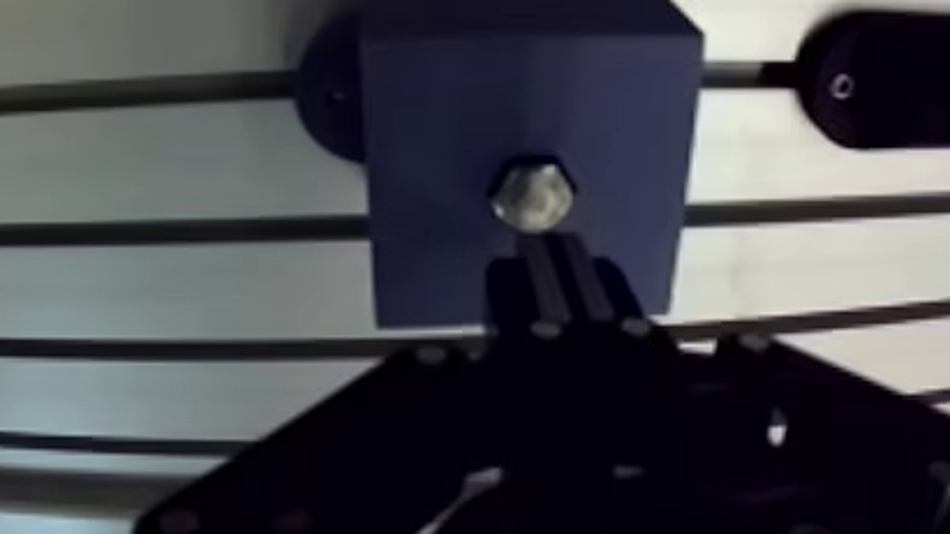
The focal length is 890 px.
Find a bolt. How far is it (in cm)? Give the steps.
Position in the image: (532, 195)
Opposite edges: (506, 223), (560, 169)
Size in pixels = √((560 - 506)² + (223 - 169)²) = 76 px
Real size ≈ 1.7 cm
Depth = focal length · real size / size in pixels = 890 · 1.7 / 76 = 19.9 cm
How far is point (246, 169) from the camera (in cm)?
27.6
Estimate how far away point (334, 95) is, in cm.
25.2
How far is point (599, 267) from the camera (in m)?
0.165
